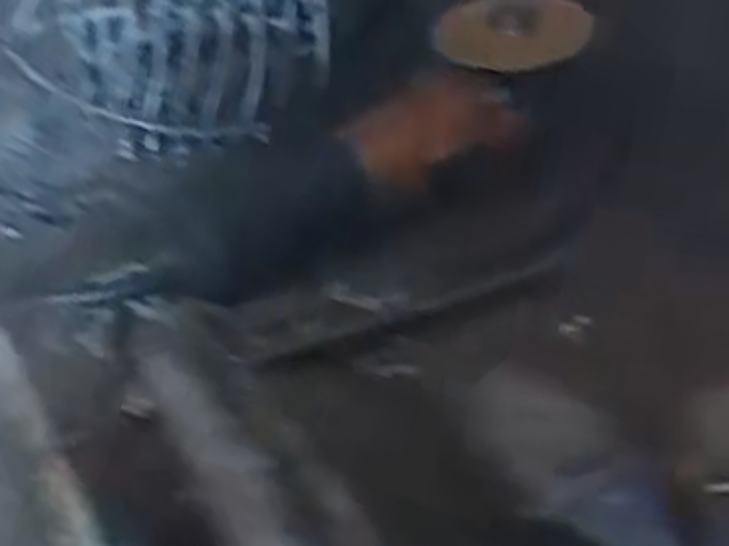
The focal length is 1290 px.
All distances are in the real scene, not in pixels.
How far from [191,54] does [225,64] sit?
0.023 m

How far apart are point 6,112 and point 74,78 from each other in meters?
0.052

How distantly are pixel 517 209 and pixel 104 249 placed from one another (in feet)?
0.816

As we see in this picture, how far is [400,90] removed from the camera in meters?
0.775

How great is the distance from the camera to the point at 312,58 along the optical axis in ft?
2.663

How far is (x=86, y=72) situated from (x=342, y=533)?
618mm

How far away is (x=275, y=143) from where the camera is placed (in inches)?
31.43

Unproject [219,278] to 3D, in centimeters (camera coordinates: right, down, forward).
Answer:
(-8.1, 0.4, 72.4)

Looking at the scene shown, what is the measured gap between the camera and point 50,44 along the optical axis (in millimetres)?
857

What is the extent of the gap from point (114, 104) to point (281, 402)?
1.850 feet

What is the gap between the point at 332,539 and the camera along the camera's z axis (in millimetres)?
305

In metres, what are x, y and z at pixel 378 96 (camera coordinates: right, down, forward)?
(0.008, -0.106, 0.782)

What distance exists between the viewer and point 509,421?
368mm

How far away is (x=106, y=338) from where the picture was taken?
713mm

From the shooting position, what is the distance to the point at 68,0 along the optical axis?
84.7 cm

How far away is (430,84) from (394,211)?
7.8 cm

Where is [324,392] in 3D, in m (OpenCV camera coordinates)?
(-0.011, 0.034, 0.364)

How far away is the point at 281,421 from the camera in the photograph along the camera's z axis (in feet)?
1.136
